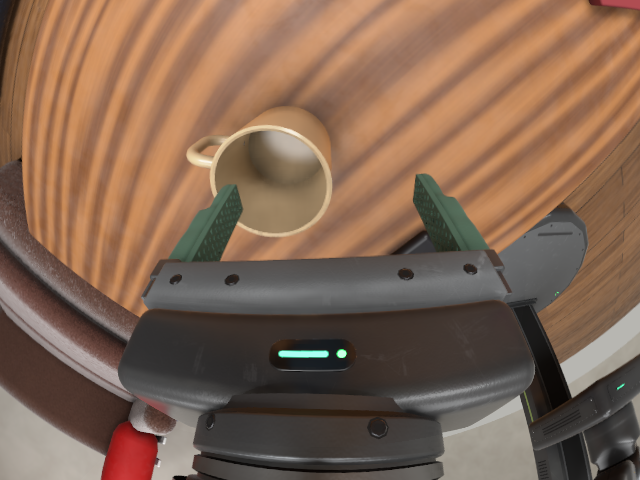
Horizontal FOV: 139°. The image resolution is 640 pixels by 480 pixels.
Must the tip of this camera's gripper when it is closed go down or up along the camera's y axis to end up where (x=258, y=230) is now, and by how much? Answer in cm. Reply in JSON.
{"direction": "down", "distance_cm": 2.2}

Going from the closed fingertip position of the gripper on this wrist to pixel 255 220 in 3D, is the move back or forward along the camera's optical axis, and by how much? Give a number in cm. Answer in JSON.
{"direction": "forward", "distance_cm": 6.8}

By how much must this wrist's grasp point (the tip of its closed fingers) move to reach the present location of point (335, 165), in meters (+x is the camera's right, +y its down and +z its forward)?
(0.013, -0.051, 0.120)

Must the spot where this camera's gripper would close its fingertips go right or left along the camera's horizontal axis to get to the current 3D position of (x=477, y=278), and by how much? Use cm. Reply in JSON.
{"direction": "right", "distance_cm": 4.2}

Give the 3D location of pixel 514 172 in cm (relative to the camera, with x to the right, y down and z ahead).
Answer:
(24.7, -8.6, 26.5)

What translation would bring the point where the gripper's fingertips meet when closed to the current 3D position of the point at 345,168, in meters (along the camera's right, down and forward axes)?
(0.024, -0.048, 0.122)

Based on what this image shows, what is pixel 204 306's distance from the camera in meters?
0.067

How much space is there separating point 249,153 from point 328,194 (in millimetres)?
126

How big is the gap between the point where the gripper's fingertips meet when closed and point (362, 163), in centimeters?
13.5

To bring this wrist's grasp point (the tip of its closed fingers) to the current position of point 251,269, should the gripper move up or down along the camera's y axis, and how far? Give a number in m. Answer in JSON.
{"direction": "down", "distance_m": 0.039}

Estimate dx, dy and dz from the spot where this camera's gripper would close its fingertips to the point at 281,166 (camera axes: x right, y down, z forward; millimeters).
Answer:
(-45, -49, 117)

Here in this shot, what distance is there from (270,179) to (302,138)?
12.7cm

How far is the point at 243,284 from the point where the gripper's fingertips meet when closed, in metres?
0.101

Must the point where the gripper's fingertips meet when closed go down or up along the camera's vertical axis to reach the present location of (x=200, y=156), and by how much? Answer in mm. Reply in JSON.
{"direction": "up", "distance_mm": 38}

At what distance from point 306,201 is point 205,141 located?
11.3 centimetres

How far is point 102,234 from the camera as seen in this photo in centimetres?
36.0

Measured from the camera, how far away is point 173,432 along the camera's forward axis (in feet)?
5.950

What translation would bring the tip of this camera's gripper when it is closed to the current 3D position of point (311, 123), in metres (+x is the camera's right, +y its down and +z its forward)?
(-0.011, -0.069, 0.050)

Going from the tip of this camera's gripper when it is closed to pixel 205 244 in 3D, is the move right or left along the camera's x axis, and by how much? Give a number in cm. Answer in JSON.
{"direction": "left", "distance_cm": 5.8}

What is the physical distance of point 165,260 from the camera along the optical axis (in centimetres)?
9.9
